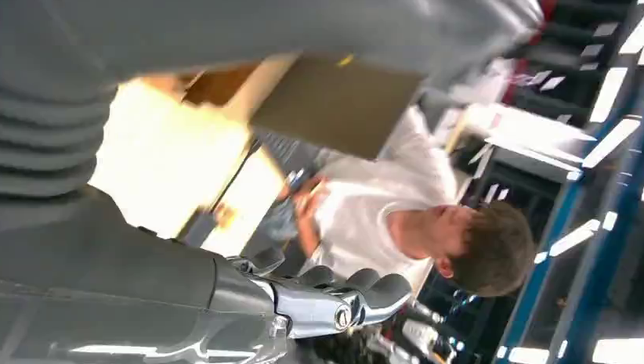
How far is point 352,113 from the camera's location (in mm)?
446

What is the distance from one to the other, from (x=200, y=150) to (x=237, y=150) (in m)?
0.087

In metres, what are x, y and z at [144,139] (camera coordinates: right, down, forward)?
(-0.214, -0.051, 0.408)

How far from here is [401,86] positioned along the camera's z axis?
0.434 meters

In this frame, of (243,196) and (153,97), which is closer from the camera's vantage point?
(153,97)

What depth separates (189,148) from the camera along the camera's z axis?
480mm

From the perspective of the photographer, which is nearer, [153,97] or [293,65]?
[153,97]

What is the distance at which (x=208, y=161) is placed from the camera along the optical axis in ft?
1.731

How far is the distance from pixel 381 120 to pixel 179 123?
10.26 inches

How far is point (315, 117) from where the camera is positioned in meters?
0.472

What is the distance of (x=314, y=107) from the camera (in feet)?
1.589

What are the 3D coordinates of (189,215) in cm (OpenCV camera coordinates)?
(-21.4, 5.4, 54.5)

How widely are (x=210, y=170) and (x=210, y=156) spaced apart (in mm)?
26

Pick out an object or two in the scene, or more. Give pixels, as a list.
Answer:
- seated person (397, 215)

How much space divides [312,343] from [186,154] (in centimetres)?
174.9

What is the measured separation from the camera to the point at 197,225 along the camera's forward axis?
1.748 ft

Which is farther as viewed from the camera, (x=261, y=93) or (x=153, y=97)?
(x=261, y=93)

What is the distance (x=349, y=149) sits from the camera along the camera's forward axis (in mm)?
413
